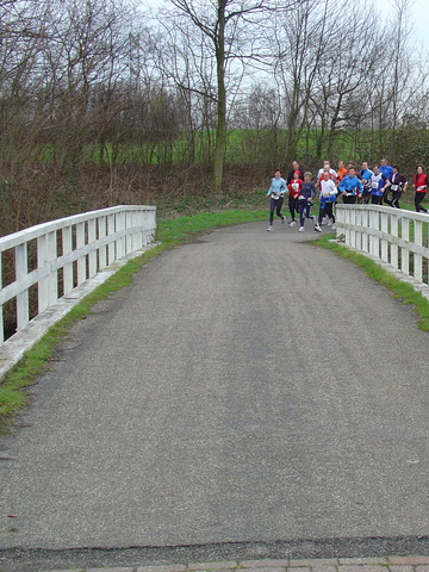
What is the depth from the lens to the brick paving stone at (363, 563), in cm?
407.8
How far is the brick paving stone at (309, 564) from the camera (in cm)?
407.0
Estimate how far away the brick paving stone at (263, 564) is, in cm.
405.1
